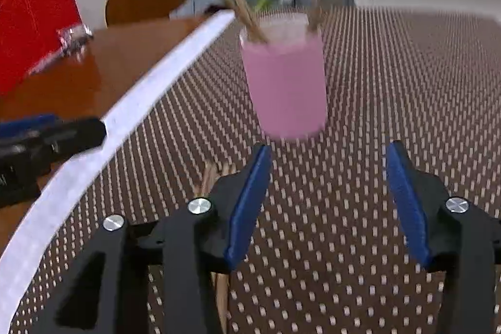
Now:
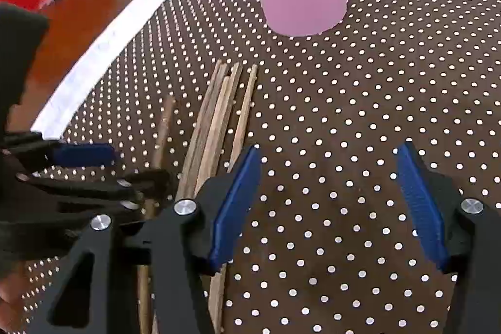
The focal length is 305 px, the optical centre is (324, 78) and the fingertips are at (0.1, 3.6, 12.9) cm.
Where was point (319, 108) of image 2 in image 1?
[310, 200]
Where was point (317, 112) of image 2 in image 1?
[309, 203]
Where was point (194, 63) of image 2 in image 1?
[193, 162]
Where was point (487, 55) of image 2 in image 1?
[456, 150]
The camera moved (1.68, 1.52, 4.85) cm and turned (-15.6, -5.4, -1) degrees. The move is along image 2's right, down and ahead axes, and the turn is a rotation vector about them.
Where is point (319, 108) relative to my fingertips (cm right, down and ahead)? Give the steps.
In image 1: (310, 200)
Lens distortion: small
Without the rotation = (310, 200) rotated by (15.6, 5.4, 1) degrees = (338, 111)
Disparity in x = 338 - 319 = 19 px
Pixels from centre = 338 - 324 = 14 px
Depth = (focal length × move right - pixels from centre × move ahead) / disparity = (305 × 1.68 - 14 × 4.85) / 19 = (512.4 - 67.9) / 19 = 444.5 / 19 = 23.4 cm
Right of the camera = (x - centre x) × depth / focal length = (319 - 324) × 23.4 / 305 = -0.4 cm
Down from the camera = (y - centre y) × depth / focal length = (108 - 78) × 23.4 / 305 = 2.3 cm
From the fingertips = (right, down, depth) - fingertips = (-0.4, 2.3, 23.4) - (0.1, 3.6, 12.9) = (-0.5, -1.3, 10.5) cm
Would the fingertips close on that exact spot? no
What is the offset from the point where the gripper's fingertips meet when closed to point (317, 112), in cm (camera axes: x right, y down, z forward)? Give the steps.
In image 1: (309, 203)
Lens distortion: small
Without the rotation = (309, 203) rotated by (15.6, 5.4, 1) degrees = (337, 114)
Disparity in x = 337 - 317 = 20 px
Pixels from centre = 337 - 324 = 13 px
Depth = (focal length × move right - pixels from centre × move ahead) / disparity = (305 × 1.68 - 13 × 4.85) / 20 = (512.4 - 63.05) / 20 = 449.35 / 20 = 22.5 cm
Right of the camera = (x - centre x) × depth / focal length = (317 - 324) × 22.5 / 305 = -0.5 cm
Down from the camera = (y - centre y) × depth / focal length = (112 - 78) × 22.5 / 305 = 2.5 cm
From the fingertips = (right, down, depth) - fingertips = (-0.5, 2.5, 22.5) - (0.1, 3.6, 12.9) = (-0.6, -1.1, 9.6) cm
Would the fingertips close on that exact spot? no
